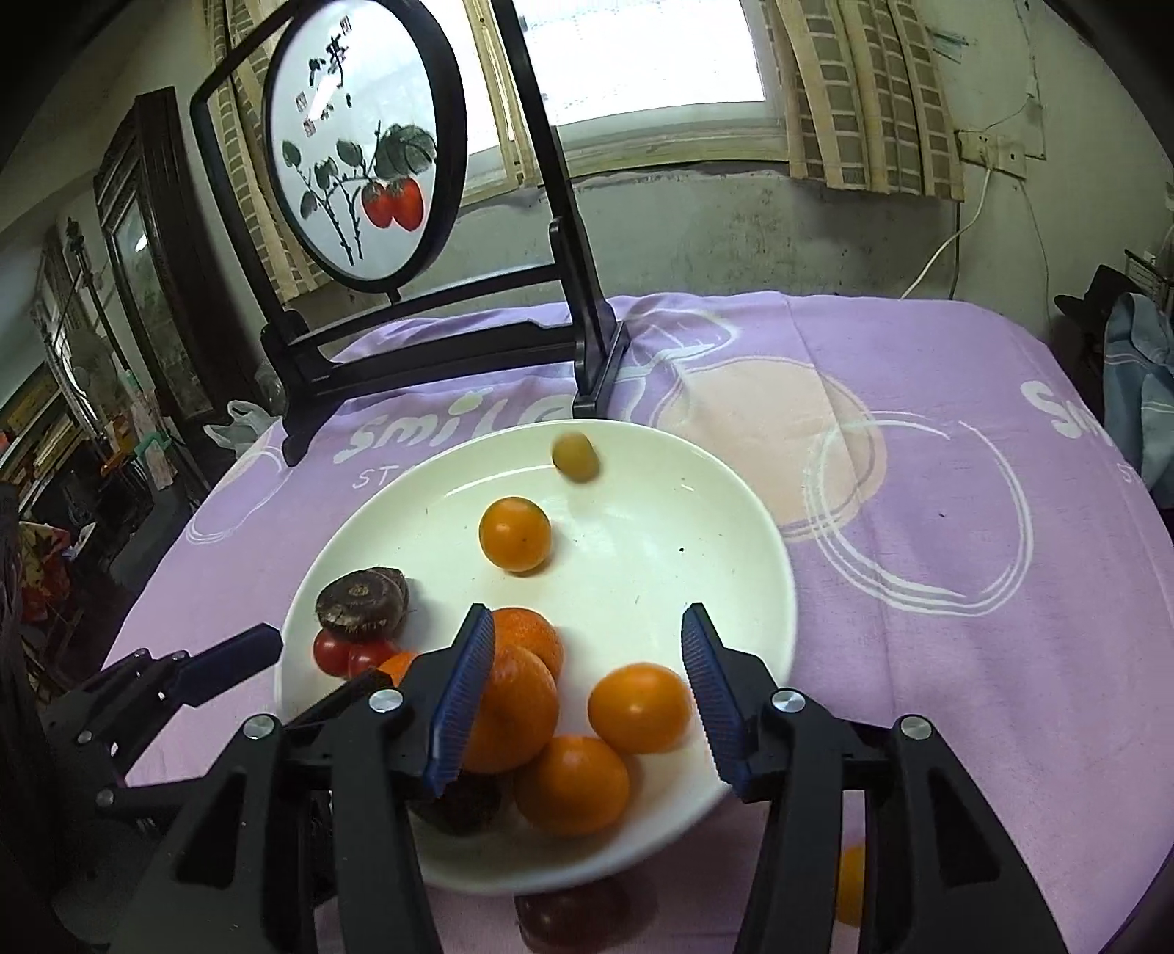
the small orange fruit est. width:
0.039 m
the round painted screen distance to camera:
0.232 m
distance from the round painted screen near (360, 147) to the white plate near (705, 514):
0.361 m
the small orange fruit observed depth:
0.220 m
